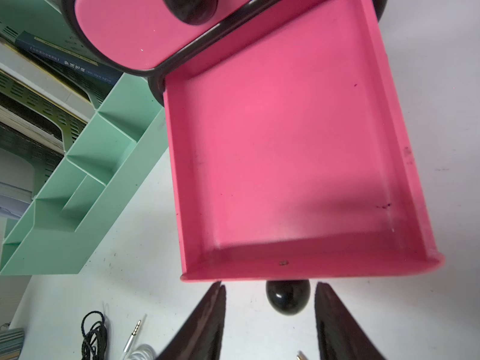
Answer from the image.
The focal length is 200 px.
In this image, the black knob located at (287,293) sits on the gripper's right.
The range from the camera to the black knob located at (287,293) is 13 centimetres.
